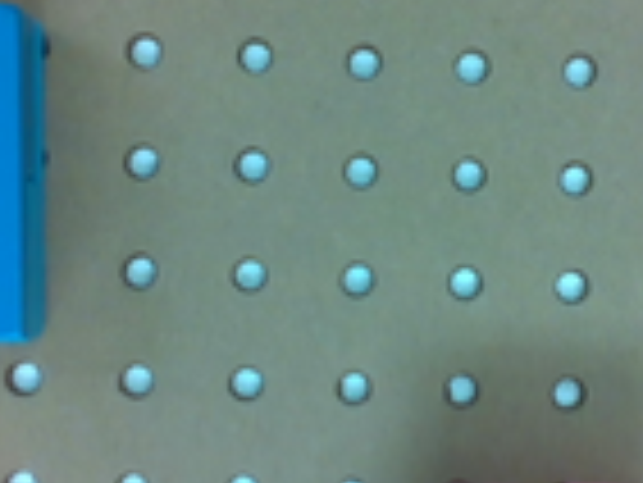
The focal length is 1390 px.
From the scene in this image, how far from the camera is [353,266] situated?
1.073 feet

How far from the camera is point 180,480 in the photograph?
1.071ft

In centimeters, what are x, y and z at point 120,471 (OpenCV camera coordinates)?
(-4.6, 5.3, 32.6)

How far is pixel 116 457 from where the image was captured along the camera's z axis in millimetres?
326

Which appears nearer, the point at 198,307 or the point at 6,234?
the point at 6,234

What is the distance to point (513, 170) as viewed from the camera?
326 millimetres

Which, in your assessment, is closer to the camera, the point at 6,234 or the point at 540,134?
the point at 6,234

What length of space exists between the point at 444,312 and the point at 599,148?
53mm

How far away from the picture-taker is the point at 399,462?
32.7cm

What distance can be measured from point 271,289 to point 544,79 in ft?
0.265

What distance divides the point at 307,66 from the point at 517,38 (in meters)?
0.049

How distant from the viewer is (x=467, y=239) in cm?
32.6

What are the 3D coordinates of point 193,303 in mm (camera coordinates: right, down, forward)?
(-30, 14, 326)

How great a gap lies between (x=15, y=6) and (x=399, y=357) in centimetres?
11.5

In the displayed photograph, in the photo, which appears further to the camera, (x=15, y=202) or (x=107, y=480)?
(x=107, y=480)

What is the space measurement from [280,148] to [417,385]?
6.4 cm

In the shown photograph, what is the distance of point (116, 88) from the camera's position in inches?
12.83

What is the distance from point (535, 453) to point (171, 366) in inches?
3.46

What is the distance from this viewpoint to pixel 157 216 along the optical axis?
326 mm

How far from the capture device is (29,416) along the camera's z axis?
326 mm

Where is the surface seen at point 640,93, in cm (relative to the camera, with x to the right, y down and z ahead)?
(7.5, -3.5, 32.7)
